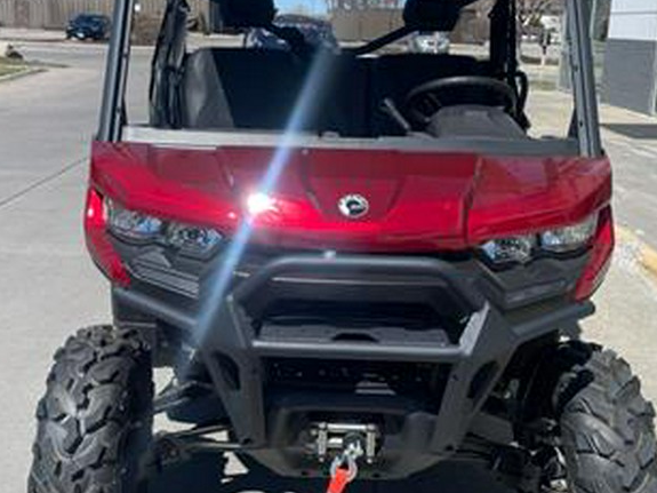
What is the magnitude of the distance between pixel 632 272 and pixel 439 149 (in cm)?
391

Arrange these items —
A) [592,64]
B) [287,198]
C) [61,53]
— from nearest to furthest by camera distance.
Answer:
[287,198] → [592,64] → [61,53]

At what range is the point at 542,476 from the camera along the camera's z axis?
8.99ft

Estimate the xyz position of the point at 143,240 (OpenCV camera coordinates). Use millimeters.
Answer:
(-514, -16, 2414)

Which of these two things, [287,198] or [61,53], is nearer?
[287,198]

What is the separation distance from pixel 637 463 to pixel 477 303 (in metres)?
0.69

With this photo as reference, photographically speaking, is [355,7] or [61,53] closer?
[355,7]

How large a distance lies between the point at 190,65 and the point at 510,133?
1.33 meters

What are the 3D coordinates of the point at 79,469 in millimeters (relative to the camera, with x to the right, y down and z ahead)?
(-706, 631, 2480)

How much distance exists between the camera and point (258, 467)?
3467 millimetres

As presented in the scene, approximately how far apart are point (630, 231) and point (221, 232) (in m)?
5.50

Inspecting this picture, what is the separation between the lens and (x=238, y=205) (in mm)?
2306

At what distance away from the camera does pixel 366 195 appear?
7.63ft

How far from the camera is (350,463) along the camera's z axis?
2.46m

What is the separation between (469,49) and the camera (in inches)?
174

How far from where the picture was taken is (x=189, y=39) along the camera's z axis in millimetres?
3924

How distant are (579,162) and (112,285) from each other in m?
1.46

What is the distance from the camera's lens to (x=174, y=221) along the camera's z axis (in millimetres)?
2351

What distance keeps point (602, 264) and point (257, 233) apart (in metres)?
1.04

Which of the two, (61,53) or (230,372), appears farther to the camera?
(61,53)

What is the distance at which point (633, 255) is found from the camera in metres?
6.52

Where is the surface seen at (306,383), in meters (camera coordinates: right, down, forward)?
(-0.06, 0.39, 2.51)

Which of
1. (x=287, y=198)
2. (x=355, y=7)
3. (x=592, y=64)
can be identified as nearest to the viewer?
(x=287, y=198)
